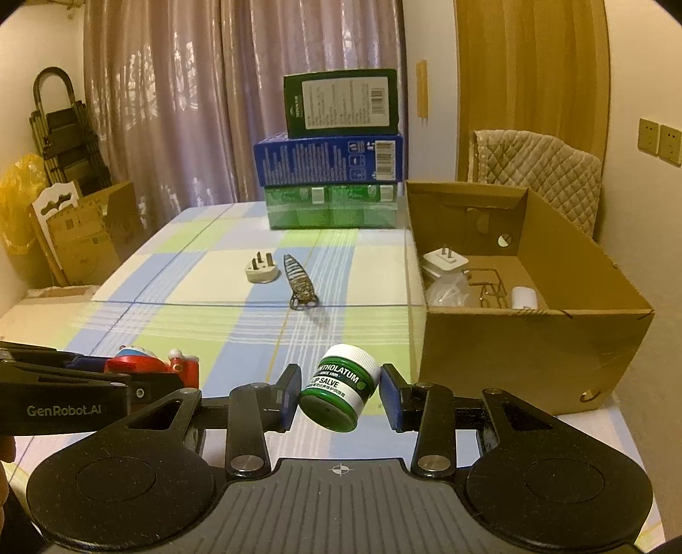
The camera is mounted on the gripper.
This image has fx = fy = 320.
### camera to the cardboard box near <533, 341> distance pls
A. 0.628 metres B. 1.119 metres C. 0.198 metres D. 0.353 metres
C

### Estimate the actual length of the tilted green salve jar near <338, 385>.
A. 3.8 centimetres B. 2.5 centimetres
A

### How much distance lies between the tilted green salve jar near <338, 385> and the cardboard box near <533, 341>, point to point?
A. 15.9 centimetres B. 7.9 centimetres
A

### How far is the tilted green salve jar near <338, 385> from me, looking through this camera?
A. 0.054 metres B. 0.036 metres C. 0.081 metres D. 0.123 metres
D

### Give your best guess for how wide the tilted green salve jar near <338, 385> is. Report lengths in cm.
2.5 centimetres

